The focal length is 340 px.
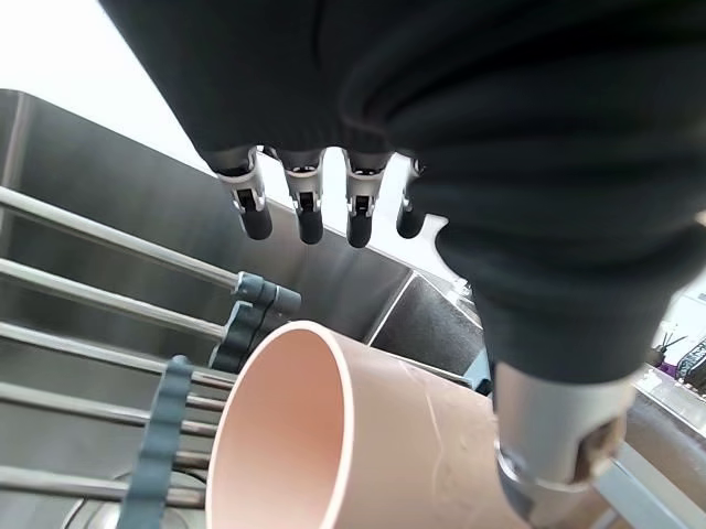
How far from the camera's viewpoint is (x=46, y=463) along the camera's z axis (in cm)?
13.3

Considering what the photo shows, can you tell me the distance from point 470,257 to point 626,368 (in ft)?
0.10

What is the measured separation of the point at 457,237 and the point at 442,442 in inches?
2.23

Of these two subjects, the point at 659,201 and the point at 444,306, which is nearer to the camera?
the point at 659,201

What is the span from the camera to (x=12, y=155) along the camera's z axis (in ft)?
0.79

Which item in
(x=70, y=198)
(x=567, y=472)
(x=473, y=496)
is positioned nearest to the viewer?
(x=567, y=472)

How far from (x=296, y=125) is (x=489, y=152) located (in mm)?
47

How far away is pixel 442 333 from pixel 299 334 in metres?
0.23

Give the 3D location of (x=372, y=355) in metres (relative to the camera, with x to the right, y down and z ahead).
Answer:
(0.004, 0.021, 0.103)

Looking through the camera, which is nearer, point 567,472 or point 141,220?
point 567,472

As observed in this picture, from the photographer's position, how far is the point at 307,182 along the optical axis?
146 millimetres

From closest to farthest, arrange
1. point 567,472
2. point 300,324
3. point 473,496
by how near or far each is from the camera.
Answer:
point 567,472, point 473,496, point 300,324

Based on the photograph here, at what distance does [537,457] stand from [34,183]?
0.35 meters

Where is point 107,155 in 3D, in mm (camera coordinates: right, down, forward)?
(-192, -99, 263)

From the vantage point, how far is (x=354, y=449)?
7.3cm

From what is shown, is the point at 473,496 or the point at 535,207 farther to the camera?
the point at 473,496

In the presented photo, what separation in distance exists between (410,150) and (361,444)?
0.06 meters

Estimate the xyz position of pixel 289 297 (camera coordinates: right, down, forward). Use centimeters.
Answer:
(-3.7, 0.6, 18.3)

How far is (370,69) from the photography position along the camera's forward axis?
0.177 feet

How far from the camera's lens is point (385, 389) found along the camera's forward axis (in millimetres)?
89

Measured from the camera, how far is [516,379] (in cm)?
6.2

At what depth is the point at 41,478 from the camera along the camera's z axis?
0.365ft

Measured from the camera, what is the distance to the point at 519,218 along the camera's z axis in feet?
0.17
